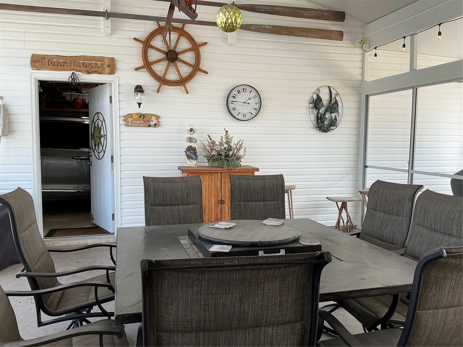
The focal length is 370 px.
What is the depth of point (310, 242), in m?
2.138
